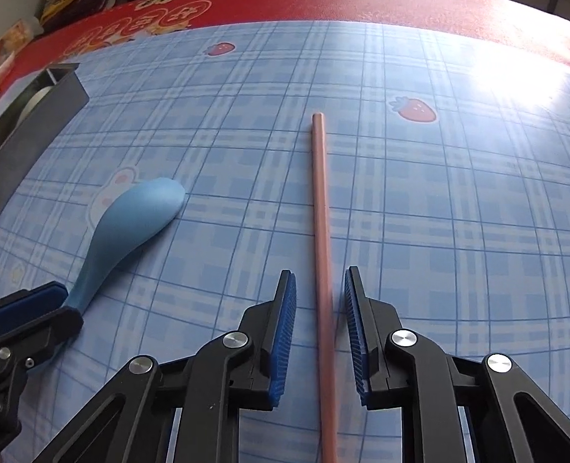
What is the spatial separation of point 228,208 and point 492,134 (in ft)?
0.543

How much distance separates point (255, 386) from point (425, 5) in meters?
0.388

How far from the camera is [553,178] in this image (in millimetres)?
134

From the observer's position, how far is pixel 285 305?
0.319 feet

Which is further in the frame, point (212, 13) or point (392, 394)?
point (212, 13)

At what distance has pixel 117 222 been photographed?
13.3 centimetres

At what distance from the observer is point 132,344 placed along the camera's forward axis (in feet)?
0.417

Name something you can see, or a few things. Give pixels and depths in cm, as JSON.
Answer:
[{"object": "long pink chopstick", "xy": [321, 186], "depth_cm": 15.1}]

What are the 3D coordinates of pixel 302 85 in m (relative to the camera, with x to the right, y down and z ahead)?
(0.010, -0.099, 0.196)

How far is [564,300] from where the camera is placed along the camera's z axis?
10.3 cm

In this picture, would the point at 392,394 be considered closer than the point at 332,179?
Yes

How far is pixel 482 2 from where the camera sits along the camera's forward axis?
266mm

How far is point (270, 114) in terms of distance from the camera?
185 mm

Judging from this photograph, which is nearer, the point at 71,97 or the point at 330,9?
the point at 71,97

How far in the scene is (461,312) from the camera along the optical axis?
0.372 feet

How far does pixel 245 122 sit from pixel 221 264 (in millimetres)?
94

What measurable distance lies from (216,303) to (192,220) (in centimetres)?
4.6

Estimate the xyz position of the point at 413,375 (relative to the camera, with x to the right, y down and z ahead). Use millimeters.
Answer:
(29, 35, 63)
